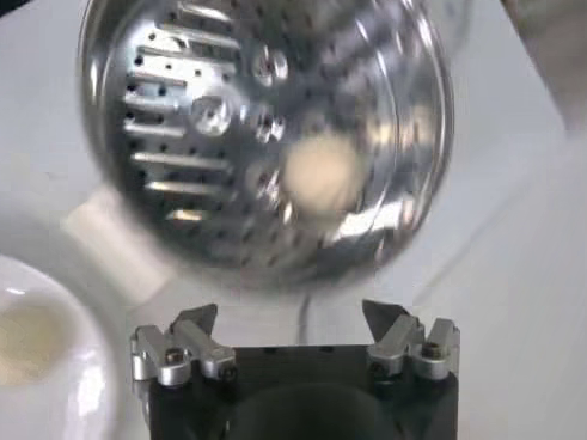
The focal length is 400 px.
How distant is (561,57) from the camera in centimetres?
73.1

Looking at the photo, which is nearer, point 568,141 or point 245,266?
point 245,266

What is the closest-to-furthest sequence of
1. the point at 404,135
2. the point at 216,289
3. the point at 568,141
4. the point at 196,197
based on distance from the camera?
the point at 196,197 < the point at 404,135 < the point at 216,289 < the point at 568,141

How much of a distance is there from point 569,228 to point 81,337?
79.4 centimetres

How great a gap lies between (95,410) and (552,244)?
74.8cm

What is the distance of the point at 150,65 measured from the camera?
330mm

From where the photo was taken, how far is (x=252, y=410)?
123 millimetres

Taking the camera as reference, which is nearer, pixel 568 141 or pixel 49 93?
pixel 49 93

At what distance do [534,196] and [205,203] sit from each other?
0.605 metres

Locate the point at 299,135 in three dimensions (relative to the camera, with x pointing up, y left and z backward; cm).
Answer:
(8.1, -0.5, -38.1)

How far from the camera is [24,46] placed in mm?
421

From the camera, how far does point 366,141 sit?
404mm

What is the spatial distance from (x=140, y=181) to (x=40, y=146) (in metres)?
0.187

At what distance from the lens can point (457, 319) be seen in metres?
0.617

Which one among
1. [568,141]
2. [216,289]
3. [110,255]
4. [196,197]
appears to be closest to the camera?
[110,255]

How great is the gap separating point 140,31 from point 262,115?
0.122 metres

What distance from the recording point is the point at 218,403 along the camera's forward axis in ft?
0.429

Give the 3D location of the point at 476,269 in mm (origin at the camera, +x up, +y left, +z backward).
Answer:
(-79, -292, -636)

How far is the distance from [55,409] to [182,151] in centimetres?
31.7

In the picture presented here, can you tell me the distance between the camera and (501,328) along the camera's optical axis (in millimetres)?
648

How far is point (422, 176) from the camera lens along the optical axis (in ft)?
1.195

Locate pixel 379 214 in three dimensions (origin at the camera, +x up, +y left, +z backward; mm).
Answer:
(5, -83, -384)

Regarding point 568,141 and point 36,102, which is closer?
point 36,102
